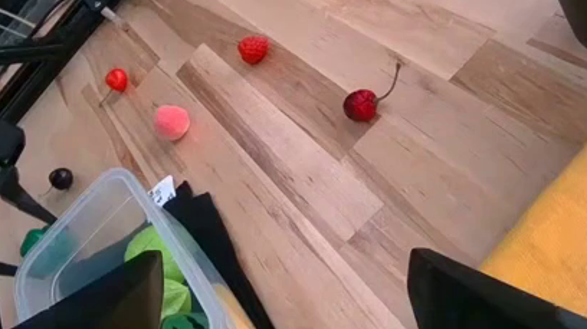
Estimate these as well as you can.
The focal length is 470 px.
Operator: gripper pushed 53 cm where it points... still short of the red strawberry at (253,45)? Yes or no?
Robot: no
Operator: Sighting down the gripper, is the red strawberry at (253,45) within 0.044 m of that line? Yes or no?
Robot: yes
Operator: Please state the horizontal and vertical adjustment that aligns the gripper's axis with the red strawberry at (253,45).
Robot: 0.7 cm to the left; 3.1 cm up
